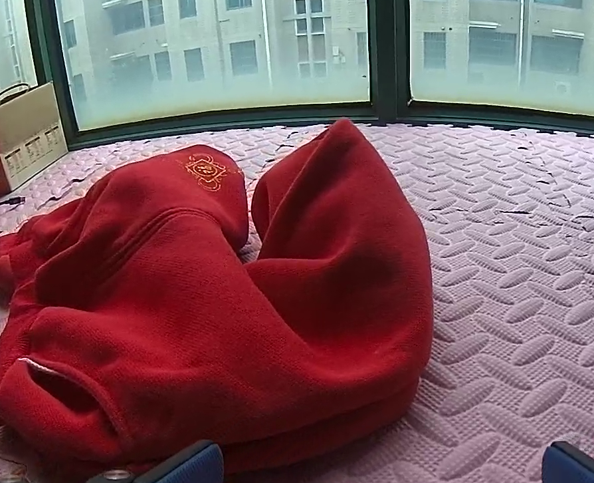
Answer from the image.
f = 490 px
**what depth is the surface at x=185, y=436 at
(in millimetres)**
About 189 mm from the camera.

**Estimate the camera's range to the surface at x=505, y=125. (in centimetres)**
It's about 63.9 cm away.

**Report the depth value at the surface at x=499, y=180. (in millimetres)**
Roughly 454 mm from the viewpoint.

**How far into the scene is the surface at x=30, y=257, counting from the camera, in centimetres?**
The camera is 33.7 cm from the surface at x=30, y=257.

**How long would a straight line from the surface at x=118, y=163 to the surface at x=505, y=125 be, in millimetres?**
Estimated: 539 mm.

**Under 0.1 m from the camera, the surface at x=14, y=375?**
no

